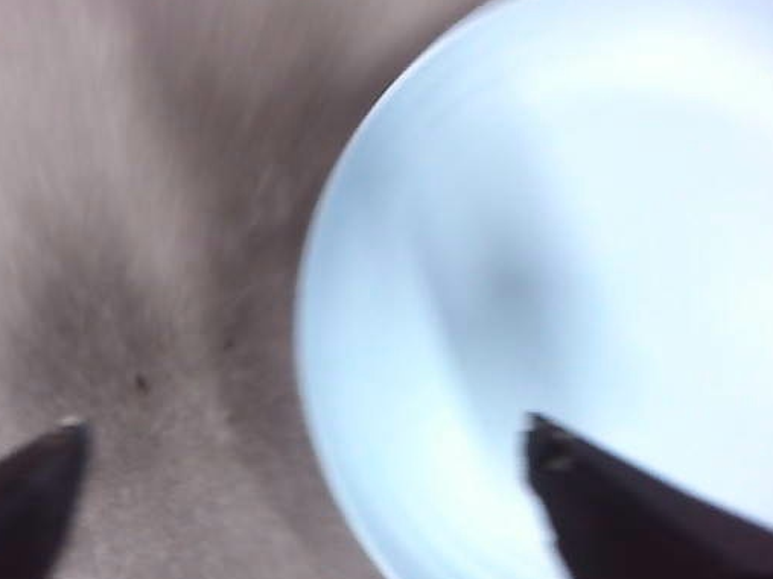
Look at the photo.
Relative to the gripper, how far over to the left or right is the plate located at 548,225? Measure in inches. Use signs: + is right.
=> 2.8
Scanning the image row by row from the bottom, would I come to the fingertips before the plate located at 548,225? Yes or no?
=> yes
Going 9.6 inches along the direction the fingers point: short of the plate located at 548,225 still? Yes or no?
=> no
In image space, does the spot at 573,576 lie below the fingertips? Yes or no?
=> yes
